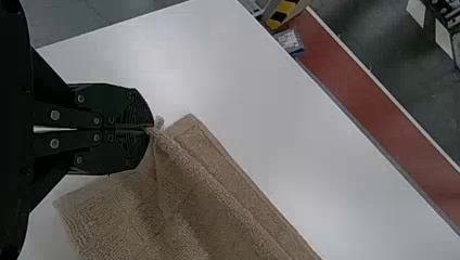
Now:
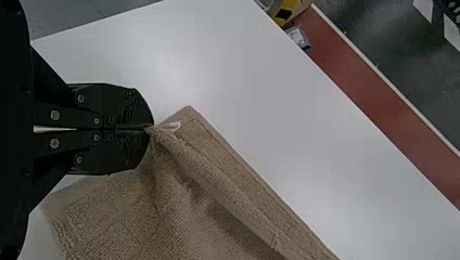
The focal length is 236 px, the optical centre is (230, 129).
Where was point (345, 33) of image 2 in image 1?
[339, 36]
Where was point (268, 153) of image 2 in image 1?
[260, 159]
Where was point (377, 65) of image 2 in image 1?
[370, 69]
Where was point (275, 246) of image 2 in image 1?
[264, 248]
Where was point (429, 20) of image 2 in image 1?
[420, 24]
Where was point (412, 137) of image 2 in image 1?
[403, 139]
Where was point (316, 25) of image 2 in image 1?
[311, 28]
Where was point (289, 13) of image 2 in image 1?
[284, 16]
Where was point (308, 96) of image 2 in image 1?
[300, 104]
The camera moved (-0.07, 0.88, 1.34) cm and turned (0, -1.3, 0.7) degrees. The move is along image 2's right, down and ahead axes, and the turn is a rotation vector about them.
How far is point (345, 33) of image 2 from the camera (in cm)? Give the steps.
Same point in image 1: (339, 36)
Lens distortion: small
Without the rotation = (339, 36) rotated by (0, 1.3, -0.7) degrees = (344, 34)
Shift in x = 344 - 345 = -1 px, too small to triangulate
Depth ≈ 265.8 cm
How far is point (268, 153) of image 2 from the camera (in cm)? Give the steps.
Same point in image 1: (260, 159)
Lens distortion: small
Without the rotation = (260, 159) rotated by (0, 1.3, -0.7) degrees = (266, 159)
Shift in y = 159 - 153 = 6 px, too small to triangulate
Depth ≈ 28.6 cm
